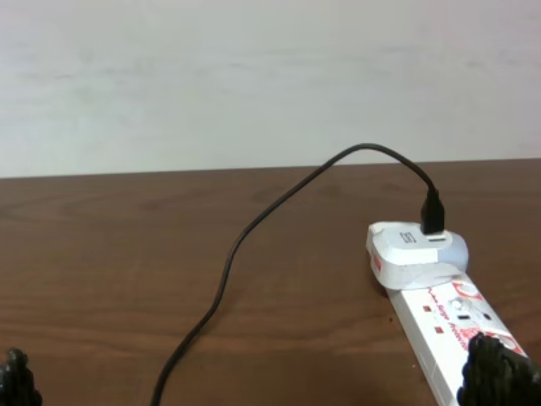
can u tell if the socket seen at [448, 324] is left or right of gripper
right
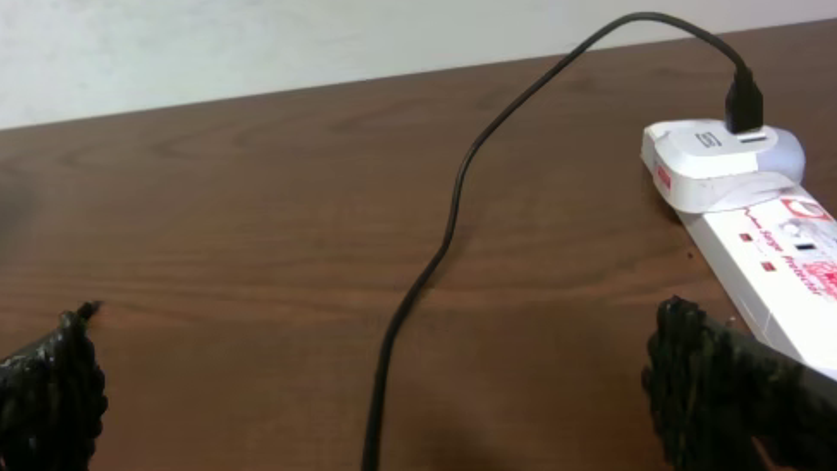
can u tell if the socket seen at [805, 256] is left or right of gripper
right
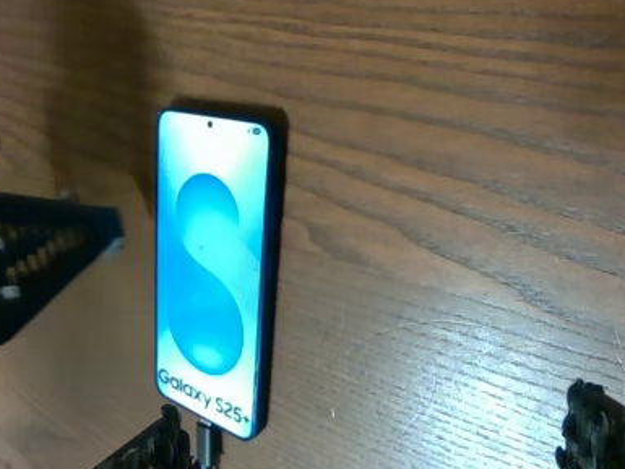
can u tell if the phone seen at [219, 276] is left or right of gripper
left
